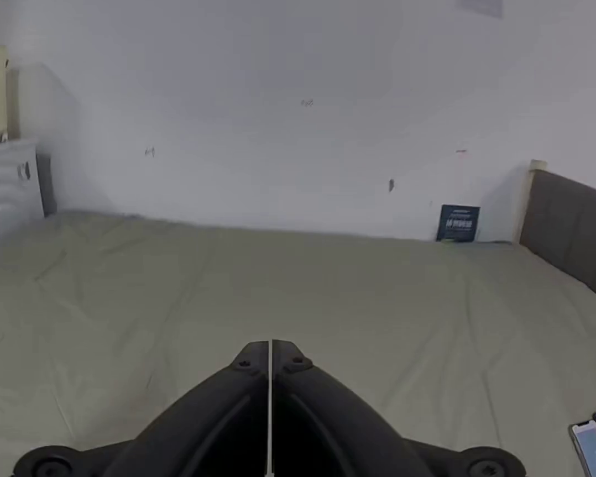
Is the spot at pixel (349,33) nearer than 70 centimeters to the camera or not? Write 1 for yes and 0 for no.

0

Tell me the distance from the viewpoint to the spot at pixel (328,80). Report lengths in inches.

41 inches

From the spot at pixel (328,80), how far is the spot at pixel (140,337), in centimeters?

100 centimeters

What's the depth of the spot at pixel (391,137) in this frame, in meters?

1.09 meters

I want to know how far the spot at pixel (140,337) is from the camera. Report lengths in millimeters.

539 millimeters

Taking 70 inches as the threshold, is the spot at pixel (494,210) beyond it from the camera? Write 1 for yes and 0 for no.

0

